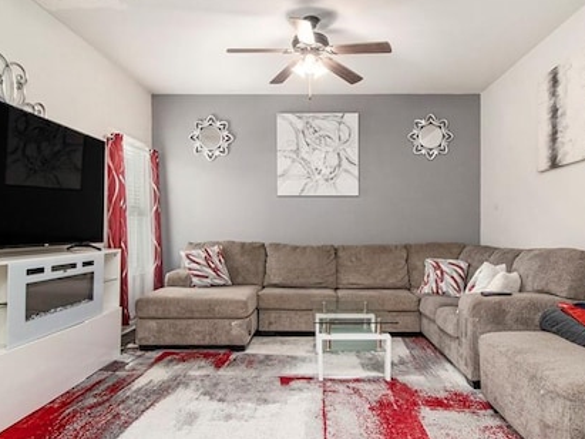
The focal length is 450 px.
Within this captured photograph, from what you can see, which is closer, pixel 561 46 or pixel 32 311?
pixel 32 311

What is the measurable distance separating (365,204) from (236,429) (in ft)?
11.4

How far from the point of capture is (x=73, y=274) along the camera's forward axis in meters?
2.94

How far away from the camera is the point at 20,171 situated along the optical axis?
270cm

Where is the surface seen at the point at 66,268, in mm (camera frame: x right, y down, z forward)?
(-1417, 314, 2852)

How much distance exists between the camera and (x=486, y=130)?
507cm

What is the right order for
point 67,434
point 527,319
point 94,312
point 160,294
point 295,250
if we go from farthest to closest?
point 295,250
point 160,294
point 94,312
point 527,319
point 67,434

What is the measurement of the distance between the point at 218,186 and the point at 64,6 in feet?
7.98

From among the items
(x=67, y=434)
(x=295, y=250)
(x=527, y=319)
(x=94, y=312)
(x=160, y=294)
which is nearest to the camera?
(x=67, y=434)

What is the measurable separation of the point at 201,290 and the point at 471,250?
2.77m

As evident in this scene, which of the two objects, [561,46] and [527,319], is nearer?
[527,319]

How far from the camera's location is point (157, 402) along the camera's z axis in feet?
8.66

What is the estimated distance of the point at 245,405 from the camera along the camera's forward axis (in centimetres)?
258

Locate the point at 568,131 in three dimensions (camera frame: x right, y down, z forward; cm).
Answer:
(206, -65, 329)

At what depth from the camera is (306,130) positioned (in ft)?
17.3

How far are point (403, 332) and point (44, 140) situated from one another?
11.1ft

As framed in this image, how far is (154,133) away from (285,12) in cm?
267

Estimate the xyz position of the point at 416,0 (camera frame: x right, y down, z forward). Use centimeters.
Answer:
(84, -146, 307)

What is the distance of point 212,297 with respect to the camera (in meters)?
3.89

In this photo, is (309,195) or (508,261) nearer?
(508,261)

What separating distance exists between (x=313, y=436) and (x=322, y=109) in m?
3.95

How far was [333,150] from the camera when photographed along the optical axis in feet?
17.3

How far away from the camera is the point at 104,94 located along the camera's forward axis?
13.8ft
